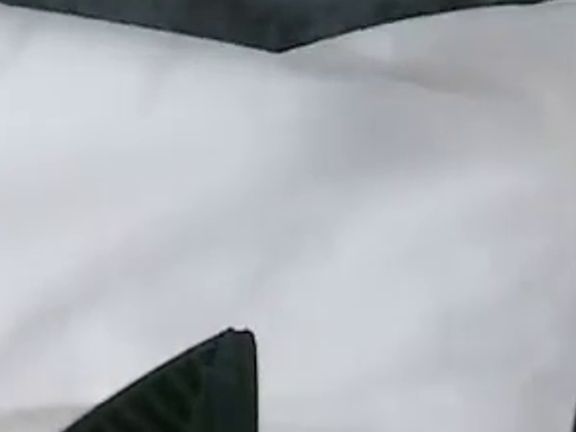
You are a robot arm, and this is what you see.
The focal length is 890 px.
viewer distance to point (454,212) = 0.169 m
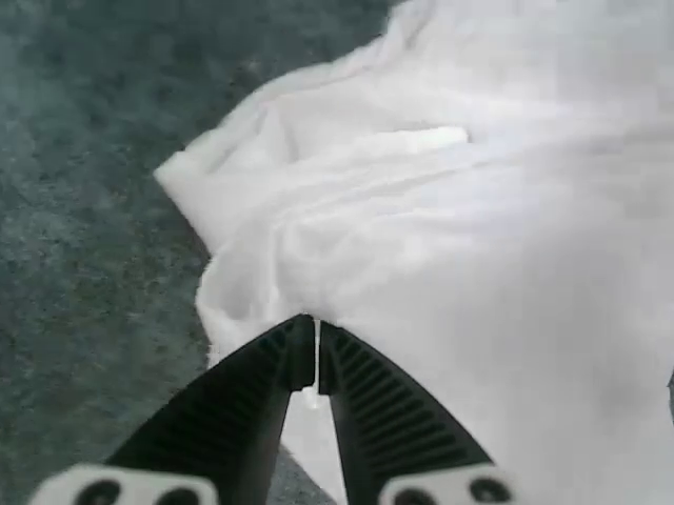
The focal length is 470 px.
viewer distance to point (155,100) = 0.138 m
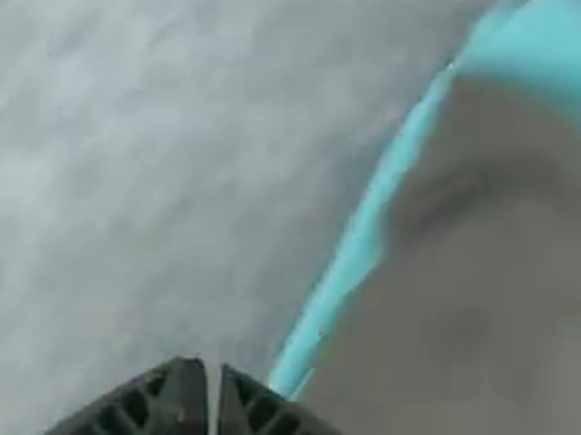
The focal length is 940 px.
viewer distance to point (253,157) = 0.245 m
